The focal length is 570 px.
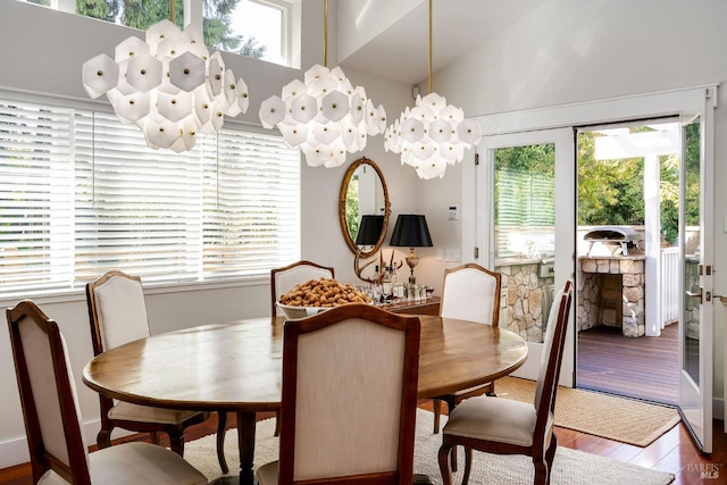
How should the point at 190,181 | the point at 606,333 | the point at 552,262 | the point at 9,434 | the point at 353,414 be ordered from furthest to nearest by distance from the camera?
the point at 606,333
the point at 552,262
the point at 190,181
the point at 9,434
the point at 353,414

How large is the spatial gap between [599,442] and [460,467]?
0.95 m

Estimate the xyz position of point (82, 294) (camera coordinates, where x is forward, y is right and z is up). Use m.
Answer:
(3.35, -1.67, -0.31)

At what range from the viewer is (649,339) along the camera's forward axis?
6.67 metres

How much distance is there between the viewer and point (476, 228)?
16.5 feet

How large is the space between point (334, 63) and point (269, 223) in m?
1.48

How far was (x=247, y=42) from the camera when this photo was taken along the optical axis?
4227 mm

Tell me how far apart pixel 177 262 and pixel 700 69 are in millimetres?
3718

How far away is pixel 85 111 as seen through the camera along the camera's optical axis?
3.35m

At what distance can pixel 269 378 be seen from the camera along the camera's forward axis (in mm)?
1862

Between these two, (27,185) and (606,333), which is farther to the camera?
(606,333)

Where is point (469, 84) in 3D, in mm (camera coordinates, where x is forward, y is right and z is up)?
(5008, 941, 1398)

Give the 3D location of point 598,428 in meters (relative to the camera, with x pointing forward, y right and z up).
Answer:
(3.62, 1.50, -1.19)

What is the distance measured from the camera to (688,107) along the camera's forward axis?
3766 millimetres

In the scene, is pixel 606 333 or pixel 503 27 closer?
pixel 503 27

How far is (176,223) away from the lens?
3789 millimetres

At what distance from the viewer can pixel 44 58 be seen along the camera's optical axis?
3.16 m

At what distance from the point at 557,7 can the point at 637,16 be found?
2.07ft

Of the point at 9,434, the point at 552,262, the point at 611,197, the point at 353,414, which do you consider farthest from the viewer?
the point at 611,197

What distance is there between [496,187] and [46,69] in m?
3.48

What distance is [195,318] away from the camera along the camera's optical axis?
3875 mm

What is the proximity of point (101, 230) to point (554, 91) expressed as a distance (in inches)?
136
